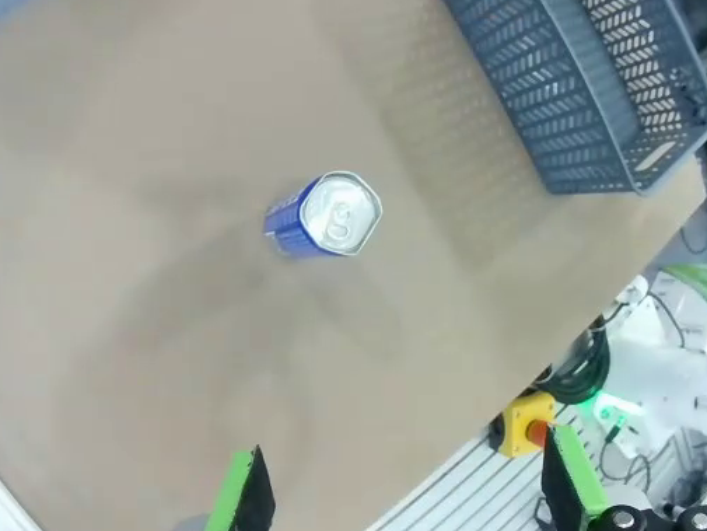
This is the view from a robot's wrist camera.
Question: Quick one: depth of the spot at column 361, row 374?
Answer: The depth is 0.418 m.

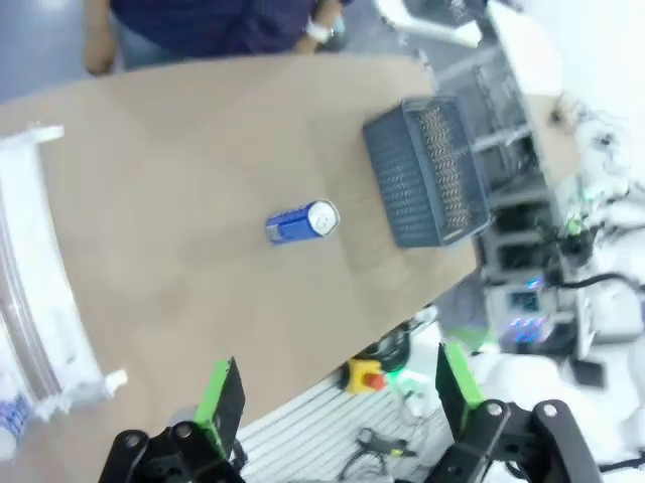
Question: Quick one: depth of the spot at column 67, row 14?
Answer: The depth is 0.890 m.

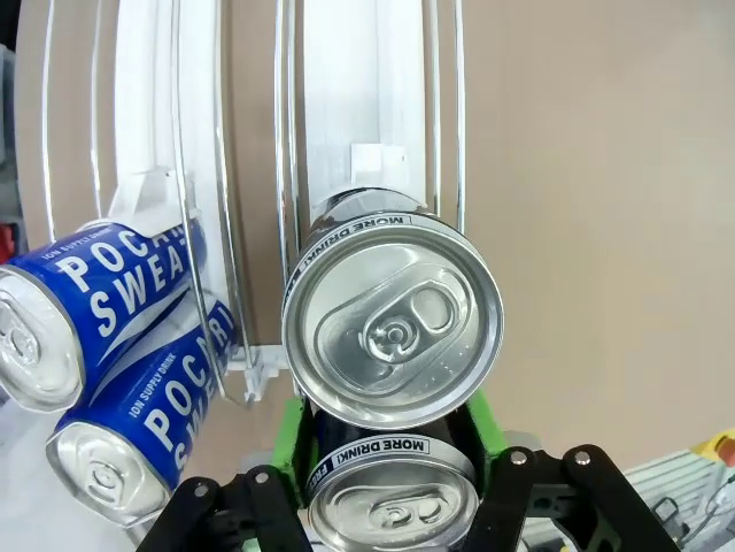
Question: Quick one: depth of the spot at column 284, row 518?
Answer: The depth is 0.087 m.

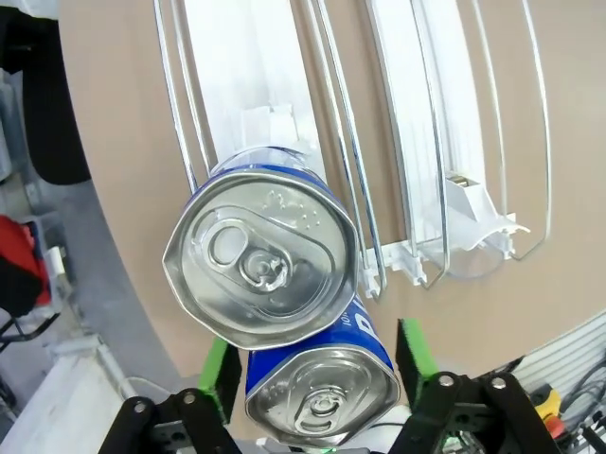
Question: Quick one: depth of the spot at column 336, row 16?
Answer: The depth is 0.187 m.

